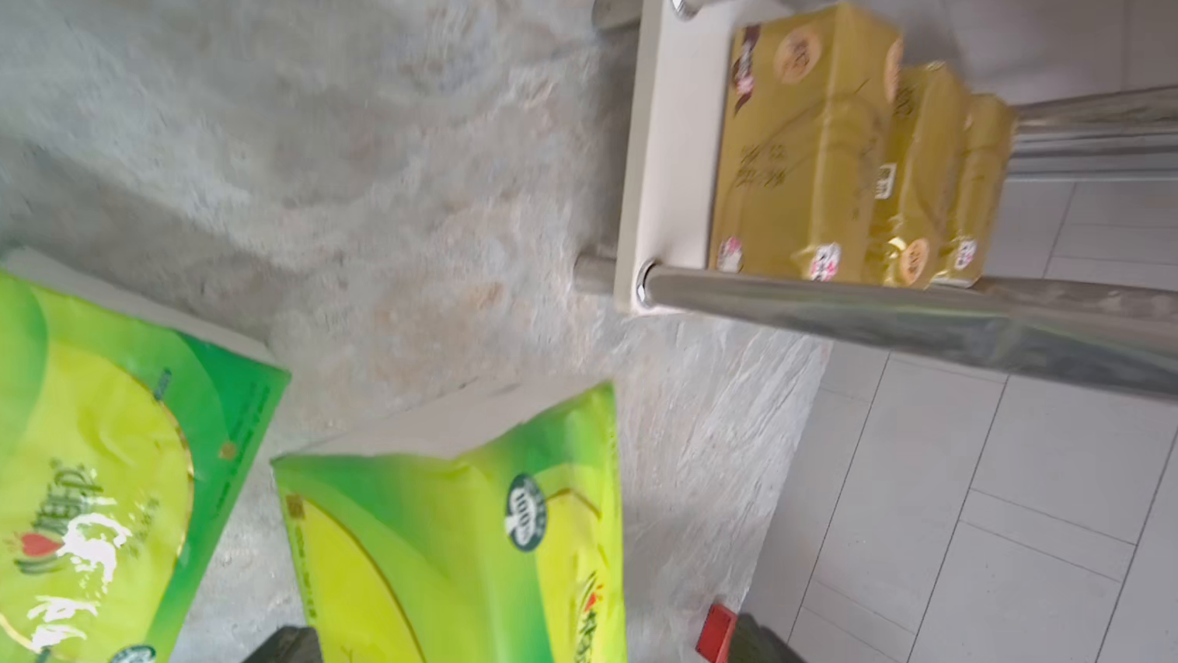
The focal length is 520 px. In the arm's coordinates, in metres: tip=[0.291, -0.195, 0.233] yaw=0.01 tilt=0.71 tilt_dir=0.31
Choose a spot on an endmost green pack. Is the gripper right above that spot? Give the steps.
Endmost green pack: pixel (69, 459)
Spot straight below the gripper: (282, 395)
Offset right in the picture ≈ -0.067 m
Offset up in the picture ≈ -0.004 m
Picture right, in the arm's axes = (cos(yaw), sin(yaw)) = (cos(0.01), sin(0.01)) = (1.000, 0.010)
Picture up, in the arm's axes = (-sin(yaw), cos(yaw)) = (-0.010, 1.000)
Move = offset right × picture right + offset up × picture up = -0.067 × (1.000, 0.010) + (-0.004) × (-0.010, 1.000) = (-0.067, -0.005) m
Target = tip + move = (0.291, -0.195) + (-0.067, -0.005) = (0.224, -0.200) m
Length of the move = √((-0.067)² + (-0.005)²) = 0.067 m
Lined up (within 0.02 m)? 0.067 ≥ 0.02, so no
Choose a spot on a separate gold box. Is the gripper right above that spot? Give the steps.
Separate gold box: pixel (815, 64)
Spot straight below the gripper: (282, 395)
Offset right in the picture ≈ 0.282 m
Offset up in the picture ≈ 0.139 m
Picture right, in the arm's axes = (cos(yaw), sin(yaw)) = (cos(0.01), sin(0.01)) = (1.000, 0.010)
Picture up, in the arm's axes = (-sin(yaw), cos(yaw)) = (-0.010, 1.000)
Move = offset right × picture right + offset up × picture up = 0.282 × (1.000, 0.010) + 0.139 × (-0.010, 1.000) = (0.281, 0.142) m
Target = tip + move = (0.291, -0.195) + (0.281, 0.142) = (0.572, -0.053) m
Length of the move = √(0.281² + 0.142²) = 0.315 m
Lined up (within 0.02 m)? 0.315 ≥ 0.02, so no
